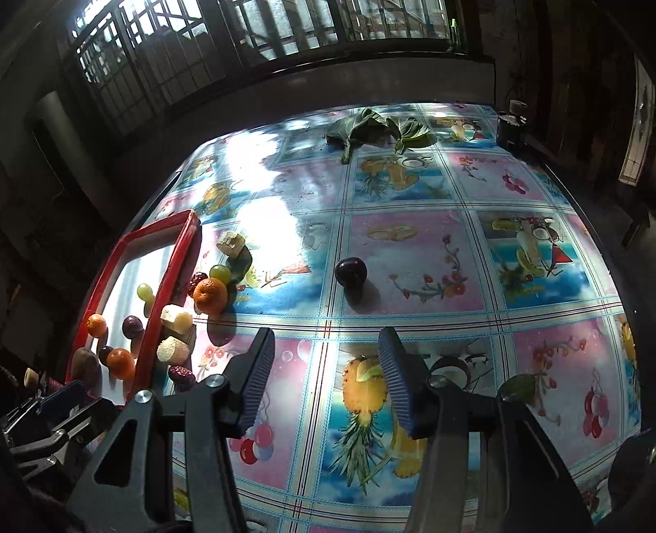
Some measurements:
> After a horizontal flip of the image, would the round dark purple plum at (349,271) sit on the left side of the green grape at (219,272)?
yes
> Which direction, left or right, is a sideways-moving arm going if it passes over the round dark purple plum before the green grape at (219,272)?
left
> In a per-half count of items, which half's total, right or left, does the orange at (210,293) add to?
left
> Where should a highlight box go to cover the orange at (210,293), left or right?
left
